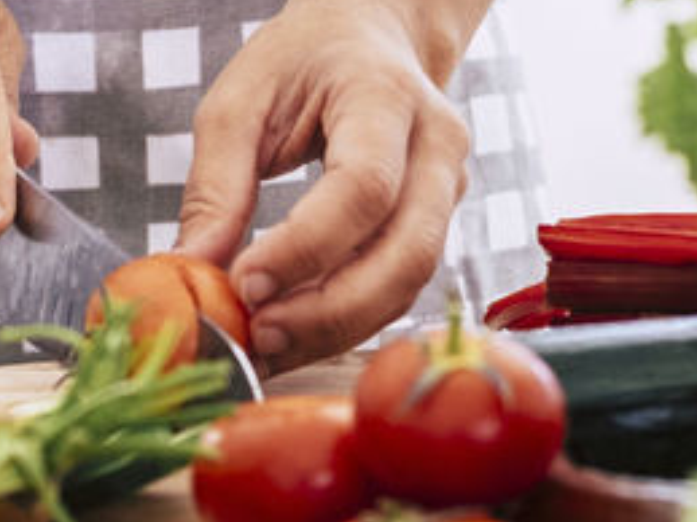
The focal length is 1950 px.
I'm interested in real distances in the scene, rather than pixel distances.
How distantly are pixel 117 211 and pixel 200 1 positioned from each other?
210mm

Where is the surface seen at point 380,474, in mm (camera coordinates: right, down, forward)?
(14, 98, 901)

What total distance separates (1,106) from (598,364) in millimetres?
487

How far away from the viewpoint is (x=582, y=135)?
4370 millimetres

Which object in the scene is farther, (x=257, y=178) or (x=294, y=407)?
(x=257, y=178)

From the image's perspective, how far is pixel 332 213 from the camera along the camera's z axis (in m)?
1.29

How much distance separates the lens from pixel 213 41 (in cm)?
179

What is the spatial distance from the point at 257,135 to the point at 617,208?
10.0 feet

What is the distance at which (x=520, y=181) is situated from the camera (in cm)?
198

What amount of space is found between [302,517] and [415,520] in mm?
89

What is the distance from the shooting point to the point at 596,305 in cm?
139

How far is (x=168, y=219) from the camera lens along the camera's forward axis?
1.81 m

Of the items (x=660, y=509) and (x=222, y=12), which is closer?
(x=660, y=509)

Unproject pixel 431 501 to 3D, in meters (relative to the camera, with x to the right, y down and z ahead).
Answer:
(0.04, 0.11, 0.89)

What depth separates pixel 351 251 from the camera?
1343mm

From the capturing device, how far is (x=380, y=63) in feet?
4.60

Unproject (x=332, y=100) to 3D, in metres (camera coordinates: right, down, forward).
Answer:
(-0.01, -0.11, 1.40)

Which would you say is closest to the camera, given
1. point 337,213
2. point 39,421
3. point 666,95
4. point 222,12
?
point 666,95

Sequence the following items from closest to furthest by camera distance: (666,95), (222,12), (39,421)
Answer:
(666,95), (39,421), (222,12)

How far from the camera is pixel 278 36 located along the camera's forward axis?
146 centimetres

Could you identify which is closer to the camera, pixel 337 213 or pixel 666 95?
pixel 666 95

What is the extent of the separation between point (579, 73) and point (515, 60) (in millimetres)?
2349

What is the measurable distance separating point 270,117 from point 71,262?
0.24 m
